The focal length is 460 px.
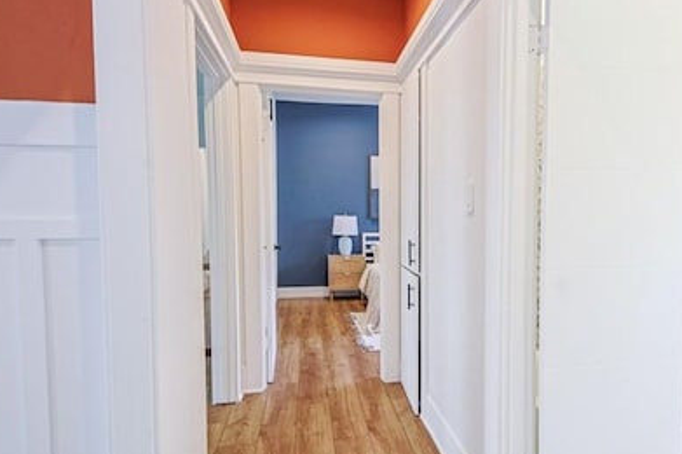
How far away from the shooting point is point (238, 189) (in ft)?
9.76

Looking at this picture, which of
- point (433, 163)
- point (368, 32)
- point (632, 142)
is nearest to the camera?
point (632, 142)

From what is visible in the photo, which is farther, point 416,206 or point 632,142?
point 416,206

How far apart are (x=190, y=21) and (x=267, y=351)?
2.16 metres

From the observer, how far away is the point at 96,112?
1440 mm

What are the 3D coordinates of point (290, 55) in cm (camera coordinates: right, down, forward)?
(-30, -109, 296)

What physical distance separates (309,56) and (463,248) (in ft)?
5.58

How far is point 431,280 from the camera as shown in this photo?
2.45 m

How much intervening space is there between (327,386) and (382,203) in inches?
51.6

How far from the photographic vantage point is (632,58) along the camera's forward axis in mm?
1457

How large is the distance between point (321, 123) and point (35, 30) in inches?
185

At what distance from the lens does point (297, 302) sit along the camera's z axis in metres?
5.85

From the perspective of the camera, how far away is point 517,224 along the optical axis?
152cm

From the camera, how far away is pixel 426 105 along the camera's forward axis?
252 cm

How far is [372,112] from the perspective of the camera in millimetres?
6292

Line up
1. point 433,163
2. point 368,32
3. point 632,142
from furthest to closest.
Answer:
point 368,32, point 433,163, point 632,142

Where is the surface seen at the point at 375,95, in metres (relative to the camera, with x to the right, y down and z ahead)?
(0.26, -0.90, 3.11)

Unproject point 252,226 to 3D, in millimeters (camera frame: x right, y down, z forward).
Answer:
(-548, -7, 3042)

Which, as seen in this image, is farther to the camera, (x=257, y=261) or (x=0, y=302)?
(x=257, y=261)

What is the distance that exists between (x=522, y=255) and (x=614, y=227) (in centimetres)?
34

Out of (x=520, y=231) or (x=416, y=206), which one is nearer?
(x=520, y=231)

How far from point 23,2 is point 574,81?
6.00ft

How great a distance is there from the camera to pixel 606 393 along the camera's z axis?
154 centimetres
